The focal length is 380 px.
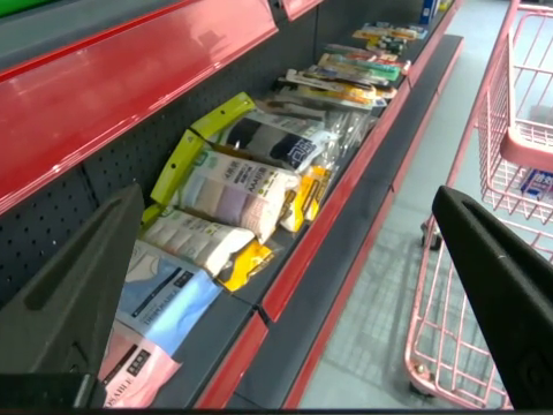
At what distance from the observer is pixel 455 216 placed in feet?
0.385

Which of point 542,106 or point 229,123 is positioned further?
point 542,106

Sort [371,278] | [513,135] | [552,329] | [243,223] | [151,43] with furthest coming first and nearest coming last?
1. [371,278]
2. [243,223]
3. [513,135]
4. [151,43]
5. [552,329]

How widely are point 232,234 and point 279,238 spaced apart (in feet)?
0.287

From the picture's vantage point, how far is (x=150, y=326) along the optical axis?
473mm

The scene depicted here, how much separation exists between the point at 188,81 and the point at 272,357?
0.804 meters

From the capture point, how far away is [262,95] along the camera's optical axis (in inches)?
38.21

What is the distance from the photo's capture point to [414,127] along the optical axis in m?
1.543

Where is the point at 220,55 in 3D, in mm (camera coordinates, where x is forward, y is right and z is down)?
(228, -33, -90)

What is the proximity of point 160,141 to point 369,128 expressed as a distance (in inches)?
18.32

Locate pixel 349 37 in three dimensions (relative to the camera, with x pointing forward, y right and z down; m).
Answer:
(1.317, 0.249, -0.580)

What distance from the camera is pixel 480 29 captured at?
9.146ft

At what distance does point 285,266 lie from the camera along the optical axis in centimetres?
60.6

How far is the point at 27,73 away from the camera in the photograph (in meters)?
0.143

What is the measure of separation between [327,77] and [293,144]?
1.363 ft

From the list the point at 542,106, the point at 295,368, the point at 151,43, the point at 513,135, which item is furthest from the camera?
the point at 542,106

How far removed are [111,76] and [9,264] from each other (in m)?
0.472

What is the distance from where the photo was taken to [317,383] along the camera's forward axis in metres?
0.968

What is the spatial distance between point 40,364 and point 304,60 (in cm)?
117.4

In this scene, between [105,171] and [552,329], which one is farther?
[105,171]

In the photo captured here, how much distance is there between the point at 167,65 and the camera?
195 millimetres

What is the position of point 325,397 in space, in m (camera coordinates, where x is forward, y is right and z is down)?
(0.945, 0.122, 0.472)
